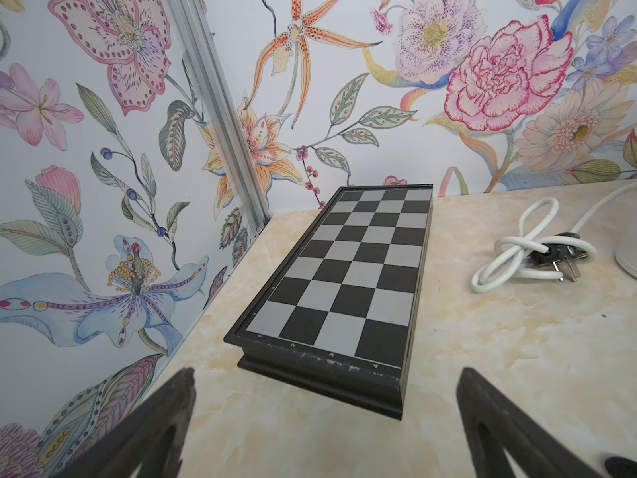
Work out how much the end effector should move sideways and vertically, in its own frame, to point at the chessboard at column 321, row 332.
Left by 0.5 cm; down by 8.9 cm
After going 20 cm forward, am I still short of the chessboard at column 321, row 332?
Nope
